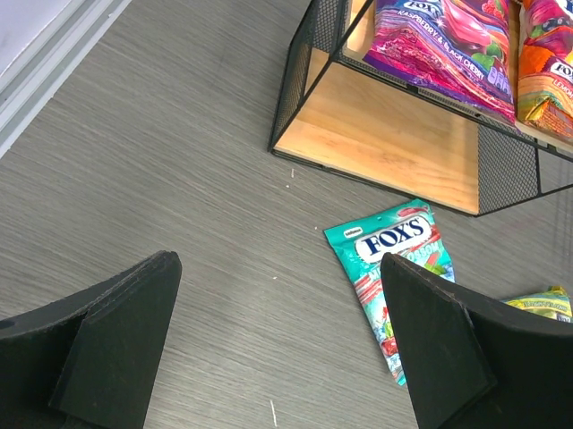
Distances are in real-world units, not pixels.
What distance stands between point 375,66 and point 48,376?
242mm

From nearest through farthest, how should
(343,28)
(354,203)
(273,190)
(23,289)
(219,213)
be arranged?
(343,28) < (23,289) < (219,213) < (273,190) < (354,203)

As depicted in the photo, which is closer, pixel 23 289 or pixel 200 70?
pixel 23 289

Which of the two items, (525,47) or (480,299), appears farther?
(525,47)

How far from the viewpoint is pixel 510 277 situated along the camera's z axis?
1.521 ft

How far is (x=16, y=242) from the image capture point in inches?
11.34

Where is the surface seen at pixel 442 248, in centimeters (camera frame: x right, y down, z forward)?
(17.7, 3.7, 40.0)

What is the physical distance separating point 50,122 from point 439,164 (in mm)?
433

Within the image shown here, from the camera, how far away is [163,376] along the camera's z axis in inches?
11.81

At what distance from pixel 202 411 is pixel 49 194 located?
0.233 meters

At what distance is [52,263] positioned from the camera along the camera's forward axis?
29.3cm

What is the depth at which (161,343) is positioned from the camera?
4.99 inches

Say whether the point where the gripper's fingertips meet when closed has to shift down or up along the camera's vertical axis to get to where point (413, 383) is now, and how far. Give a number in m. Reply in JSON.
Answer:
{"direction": "down", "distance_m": 0.036}

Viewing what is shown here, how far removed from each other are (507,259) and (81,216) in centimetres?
50.9

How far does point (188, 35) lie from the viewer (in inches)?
15.36

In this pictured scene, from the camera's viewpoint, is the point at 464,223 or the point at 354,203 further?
the point at 464,223

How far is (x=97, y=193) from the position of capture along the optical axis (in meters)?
0.318

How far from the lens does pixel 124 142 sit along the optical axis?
1.107 ft

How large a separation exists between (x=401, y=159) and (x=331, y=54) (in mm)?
217

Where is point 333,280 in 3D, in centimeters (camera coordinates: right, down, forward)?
(4.9, 6.8, 37.6)

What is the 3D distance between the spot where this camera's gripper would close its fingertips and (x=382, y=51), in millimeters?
163

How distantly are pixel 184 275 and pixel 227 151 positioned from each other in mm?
136

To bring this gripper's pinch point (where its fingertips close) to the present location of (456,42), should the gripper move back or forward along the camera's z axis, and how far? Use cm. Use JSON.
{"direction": "forward", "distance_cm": 8.8}

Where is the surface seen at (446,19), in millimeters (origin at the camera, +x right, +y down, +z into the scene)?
(109, -135, 238)

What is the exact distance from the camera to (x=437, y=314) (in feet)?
0.314

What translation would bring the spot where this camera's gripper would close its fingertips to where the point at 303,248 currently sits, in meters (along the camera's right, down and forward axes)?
(0.020, 0.016, 0.223)

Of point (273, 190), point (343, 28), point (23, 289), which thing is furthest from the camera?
point (273, 190)
